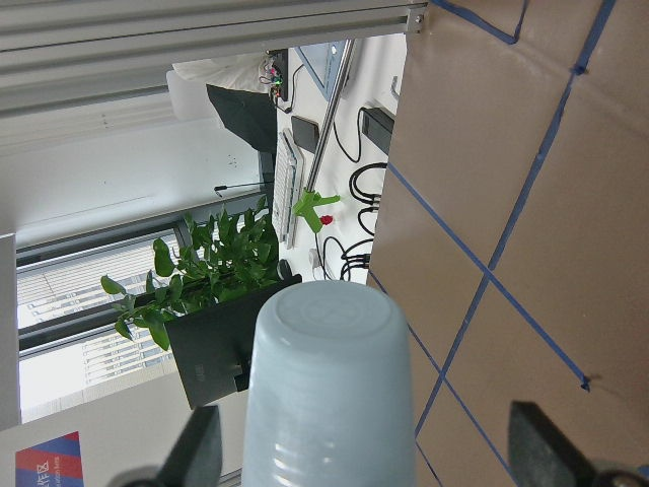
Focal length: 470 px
which farther point (3,32) vs point (437,20):
point (437,20)
Euclidean distance point (417,152) to point (600,57):
28.1 cm
range to point (600,57):
36.6 cm
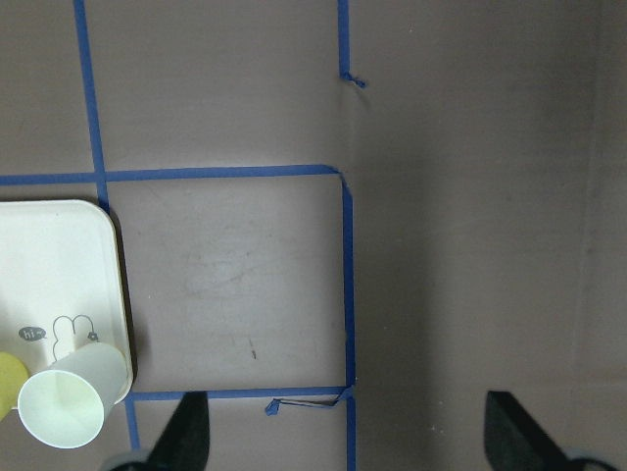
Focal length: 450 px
Euclidean distance point (380,386) to point (218,80):
35.1 cm
range to point (247,135):
43.5 cm
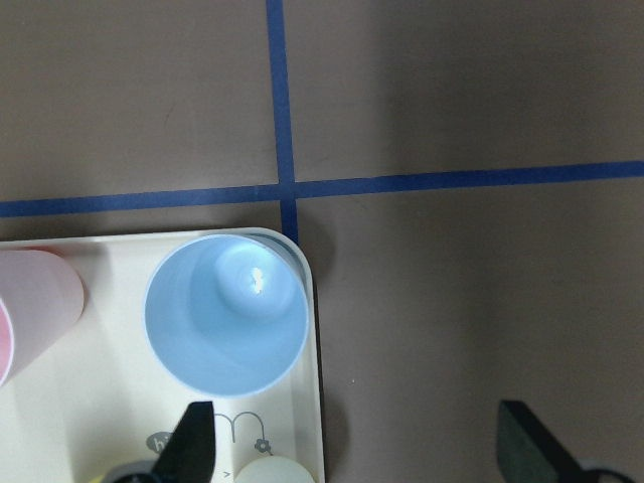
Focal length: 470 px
Euclidean distance point (11,65) to point (24,115):
3.0 cm
range to point (142,411):
30.7 cm
